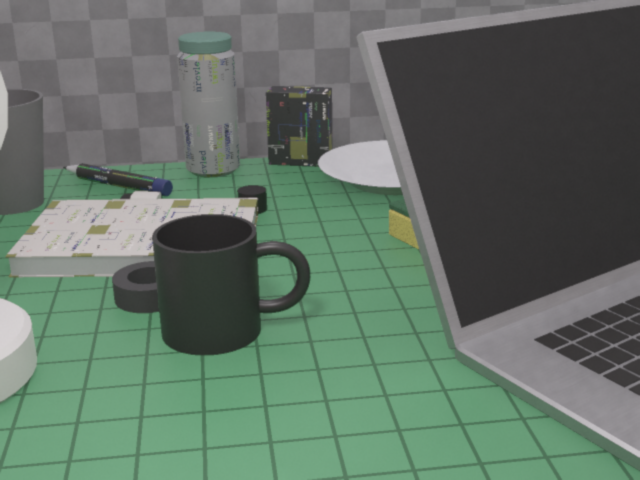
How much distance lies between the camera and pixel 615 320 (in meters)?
0.610

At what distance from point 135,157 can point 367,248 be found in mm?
646

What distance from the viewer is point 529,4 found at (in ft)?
4.284

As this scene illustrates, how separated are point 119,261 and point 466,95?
0.310m

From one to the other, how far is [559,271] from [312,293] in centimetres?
18.8

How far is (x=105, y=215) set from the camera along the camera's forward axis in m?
0.798

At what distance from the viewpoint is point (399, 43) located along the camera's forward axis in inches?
23.67

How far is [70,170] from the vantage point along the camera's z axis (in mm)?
956

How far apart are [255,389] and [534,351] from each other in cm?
18.4

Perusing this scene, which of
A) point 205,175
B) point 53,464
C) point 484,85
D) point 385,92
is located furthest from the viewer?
point 205,175

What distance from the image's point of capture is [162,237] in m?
0.615

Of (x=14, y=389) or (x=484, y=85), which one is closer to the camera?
(x=14, y=389)

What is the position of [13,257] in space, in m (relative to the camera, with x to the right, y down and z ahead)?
(-0.251, 0.014, 0.715)

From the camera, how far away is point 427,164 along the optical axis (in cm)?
59.6

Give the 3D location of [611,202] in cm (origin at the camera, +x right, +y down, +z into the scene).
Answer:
(22.7, -2.9, 68.0)

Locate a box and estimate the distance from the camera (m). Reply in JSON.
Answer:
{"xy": [298, 125], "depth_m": 0.967}

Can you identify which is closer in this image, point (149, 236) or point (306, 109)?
point (149, 236)

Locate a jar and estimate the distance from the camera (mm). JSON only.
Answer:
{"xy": [208, 103], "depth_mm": 916}

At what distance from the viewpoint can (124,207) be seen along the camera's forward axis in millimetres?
817
